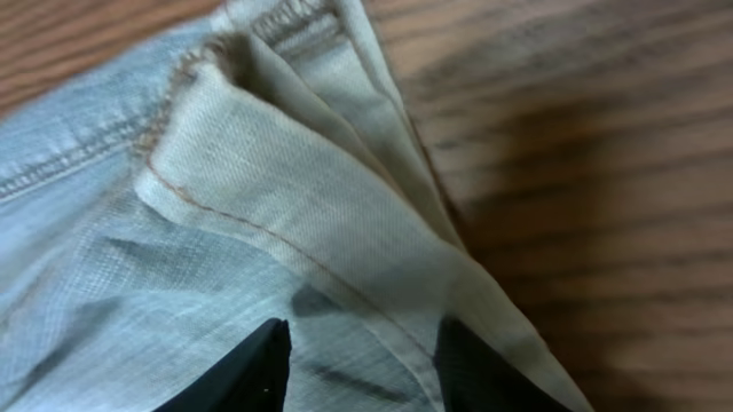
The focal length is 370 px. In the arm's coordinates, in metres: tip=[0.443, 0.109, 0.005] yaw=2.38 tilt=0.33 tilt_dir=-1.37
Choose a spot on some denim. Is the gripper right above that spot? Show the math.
Denim: pixel (220, 199)
Where the gripper would land: (368, 329)
Gap right in the image ~ -0.040 m
Gap up in the image ~ 0.034 m
Image right, in the arm's axes = (cos(yaw), sin(yaw)) = (cos(2.38), sin(2.38)) = (-0.724, 0.690)
Image up, in the arm's axes = (-sin(yaw), cos(yaw)) = (-0.690, -0.724)
Move = gap right * image right + gap up * image up = -0.040 * (-0.724, 0.690) + 0.034 * (-0.690, -0.724) = (0.006, -0.052) m
New position = tip + move = (0.443, 0.109) + (0.006, -0.052) = (0.449, 0.057) m
Length of the move = sqrt(0.006**2 + (-0.052)**2) = 0.052 m
Lined up (within 0.02 m)? 0.052 >= 0.02, so no
